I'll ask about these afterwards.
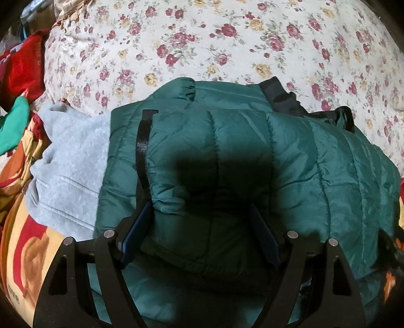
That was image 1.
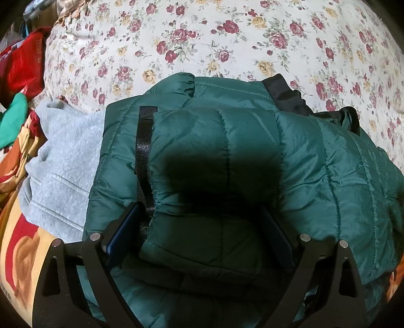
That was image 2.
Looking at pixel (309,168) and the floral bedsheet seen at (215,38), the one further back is the floral bedsheet seen at (215,38).
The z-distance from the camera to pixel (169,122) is 0.08 meters.
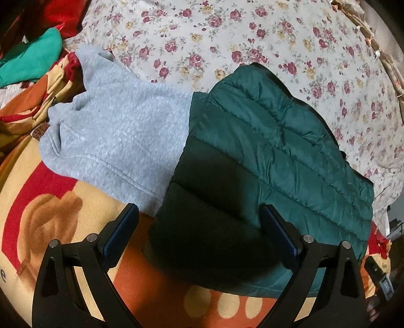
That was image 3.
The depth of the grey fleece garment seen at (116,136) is 0.16 meters.
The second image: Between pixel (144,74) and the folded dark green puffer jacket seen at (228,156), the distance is 0.21 meters.
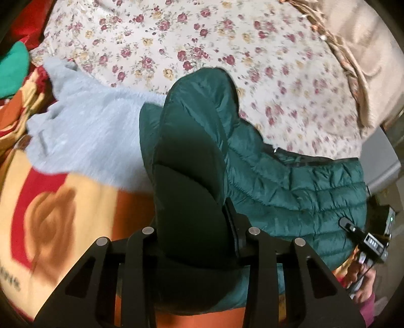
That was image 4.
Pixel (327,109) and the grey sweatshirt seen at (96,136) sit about 0.67 meters from each other.
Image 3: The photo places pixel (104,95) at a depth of 0.21 meters.
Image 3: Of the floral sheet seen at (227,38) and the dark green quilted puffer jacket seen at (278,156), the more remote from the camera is the floral sheet.
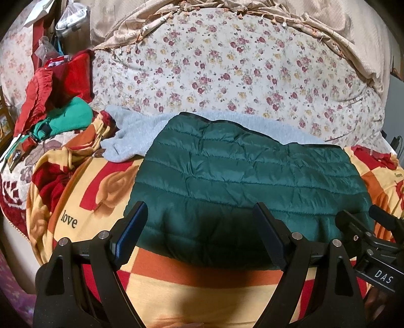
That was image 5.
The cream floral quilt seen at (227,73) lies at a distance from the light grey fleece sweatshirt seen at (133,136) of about 0.37 meters.
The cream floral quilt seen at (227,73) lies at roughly 0.46 meters from the camera.
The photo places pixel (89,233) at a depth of 0.20 meters.
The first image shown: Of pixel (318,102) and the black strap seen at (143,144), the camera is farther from pixel (318,102).
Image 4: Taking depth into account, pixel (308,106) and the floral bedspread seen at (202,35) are 0.38 meters apart.
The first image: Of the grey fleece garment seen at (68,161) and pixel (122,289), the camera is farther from the grey fleece garment seen at (68,161).
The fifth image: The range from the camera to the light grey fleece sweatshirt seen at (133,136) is 0.45 meters.
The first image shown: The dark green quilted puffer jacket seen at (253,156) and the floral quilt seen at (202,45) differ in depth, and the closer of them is the dark green quilted puffer jacket.
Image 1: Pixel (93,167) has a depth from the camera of 0.18 meters.
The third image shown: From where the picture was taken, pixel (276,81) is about 0.16 meters away.
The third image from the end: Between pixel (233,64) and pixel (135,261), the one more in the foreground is pixel (135,261).
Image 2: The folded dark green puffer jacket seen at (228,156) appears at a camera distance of 0.08 meters.
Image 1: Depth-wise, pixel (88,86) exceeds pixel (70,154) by 0.04 meters.
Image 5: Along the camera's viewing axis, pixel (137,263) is 0.18 meters out.
